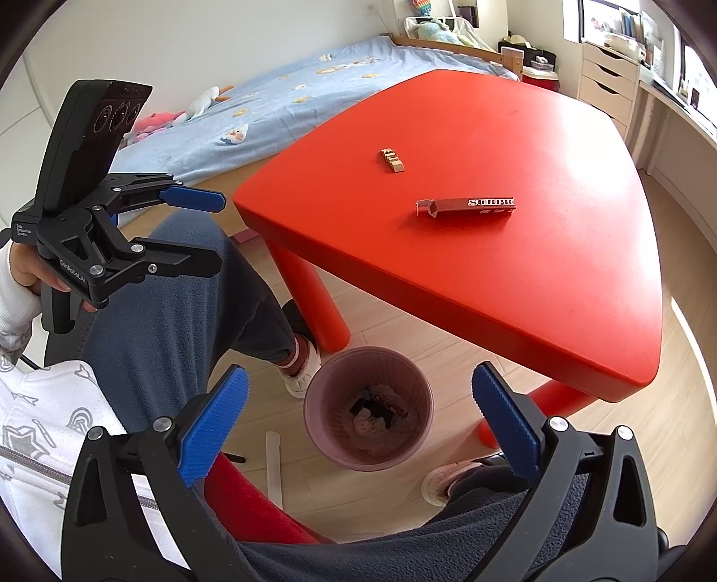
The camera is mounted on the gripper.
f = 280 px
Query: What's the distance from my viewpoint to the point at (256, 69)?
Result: 1.208 meters.
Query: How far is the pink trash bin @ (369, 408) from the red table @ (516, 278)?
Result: 0.482 meters.
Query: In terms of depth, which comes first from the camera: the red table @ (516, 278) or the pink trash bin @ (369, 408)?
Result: The red table.
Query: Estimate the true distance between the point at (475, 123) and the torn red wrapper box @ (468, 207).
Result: 0.239 meters.
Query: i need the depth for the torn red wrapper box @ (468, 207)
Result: 0.218 meters.
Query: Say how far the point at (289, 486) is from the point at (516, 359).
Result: 0.601 meters.
